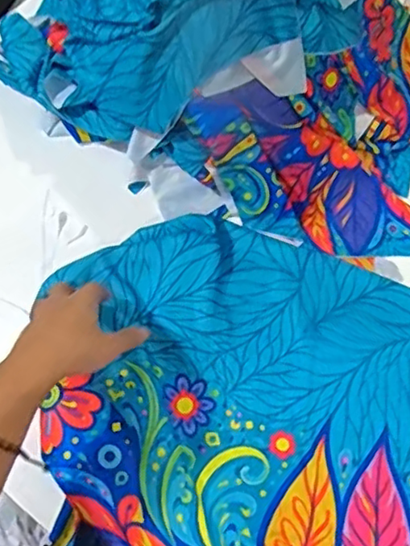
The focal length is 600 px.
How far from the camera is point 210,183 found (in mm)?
697

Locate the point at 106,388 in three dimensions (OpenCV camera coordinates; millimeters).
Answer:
(-98, 116, 600)

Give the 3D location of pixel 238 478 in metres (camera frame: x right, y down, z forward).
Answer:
(0.033, 0.202, 0.584)

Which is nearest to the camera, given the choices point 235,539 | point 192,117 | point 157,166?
point 235,539

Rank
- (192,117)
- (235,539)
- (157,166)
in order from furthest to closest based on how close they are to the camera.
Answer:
(157,166)
(192,117)
(235,539)

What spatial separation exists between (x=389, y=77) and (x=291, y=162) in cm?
18.4

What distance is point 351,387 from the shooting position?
2.027 feet

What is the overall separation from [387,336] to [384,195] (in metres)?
0.17

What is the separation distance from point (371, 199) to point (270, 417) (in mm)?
285

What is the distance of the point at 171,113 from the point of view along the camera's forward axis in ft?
2.13

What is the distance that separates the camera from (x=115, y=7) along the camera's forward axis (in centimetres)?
61.7

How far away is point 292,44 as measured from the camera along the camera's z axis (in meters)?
0.62

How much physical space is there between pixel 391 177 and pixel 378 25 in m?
0.18

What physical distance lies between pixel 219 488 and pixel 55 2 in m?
0.65

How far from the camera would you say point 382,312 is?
649 mm

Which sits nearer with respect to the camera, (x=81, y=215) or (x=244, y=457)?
(x=244, y=457)

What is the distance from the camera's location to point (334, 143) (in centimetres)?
68.4

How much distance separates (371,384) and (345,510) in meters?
0.13

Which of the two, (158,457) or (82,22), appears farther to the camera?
(82,22)

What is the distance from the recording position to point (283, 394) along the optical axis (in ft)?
2.01

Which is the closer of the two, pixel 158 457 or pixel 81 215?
pixel 158 457

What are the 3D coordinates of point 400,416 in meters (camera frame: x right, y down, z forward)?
(0.202, 0.148, 0.606)

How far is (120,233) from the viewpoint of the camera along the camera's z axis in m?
0.70
